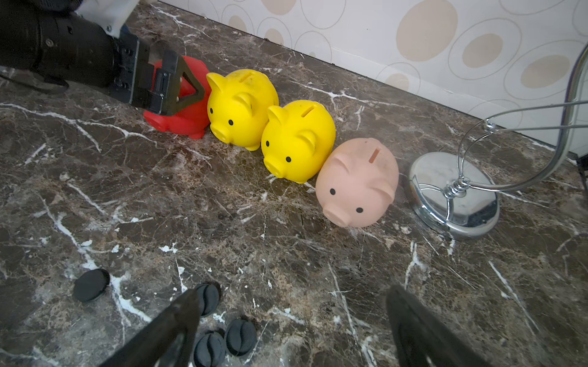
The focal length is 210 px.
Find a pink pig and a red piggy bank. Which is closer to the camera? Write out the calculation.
Pink pig: at (358, 175), depth: about 23.3 cm
Red piggy bank: at (188, 123), depth: about 32.6 cm
Comparison: 23.3 < 32.6
Closer: pink pig
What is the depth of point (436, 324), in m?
0.070
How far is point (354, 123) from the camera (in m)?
0.413
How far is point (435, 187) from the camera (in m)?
0.332
